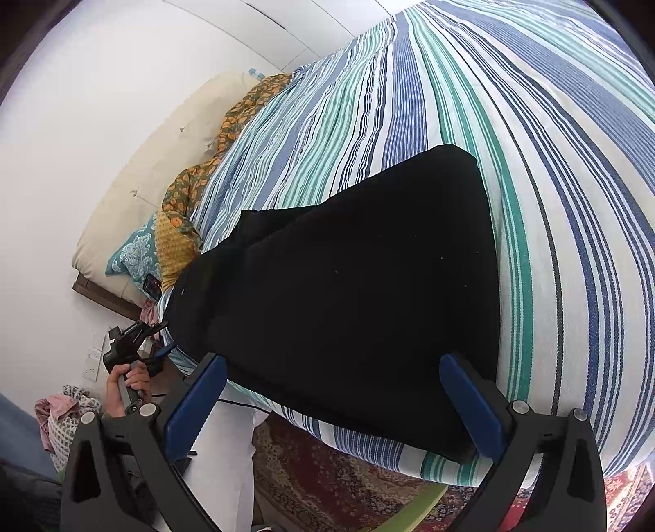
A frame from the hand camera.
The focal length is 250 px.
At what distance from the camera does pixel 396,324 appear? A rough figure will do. ~13cm
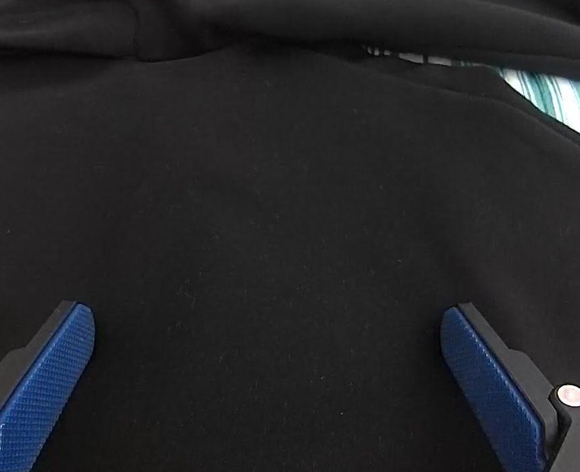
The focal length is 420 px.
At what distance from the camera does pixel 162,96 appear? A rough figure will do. ~15cm
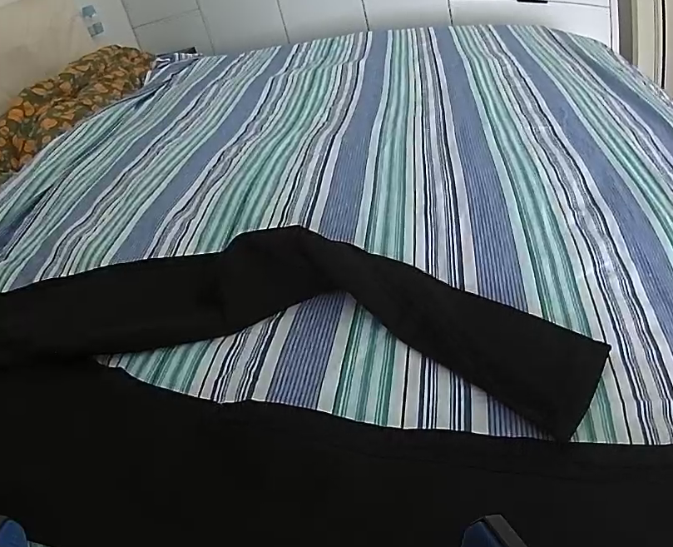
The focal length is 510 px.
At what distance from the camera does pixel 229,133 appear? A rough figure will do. ~109cm
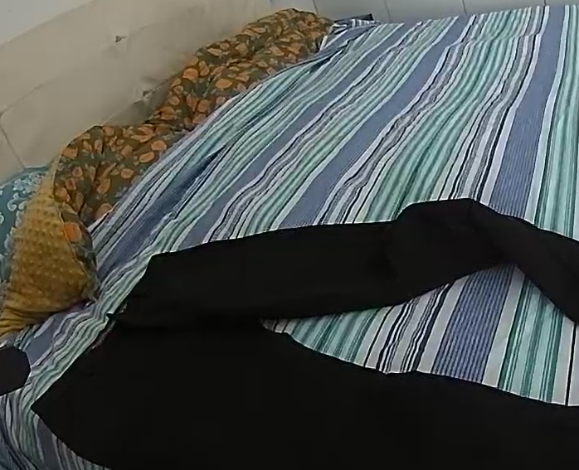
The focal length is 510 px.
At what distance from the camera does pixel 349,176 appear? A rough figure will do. ~86cm
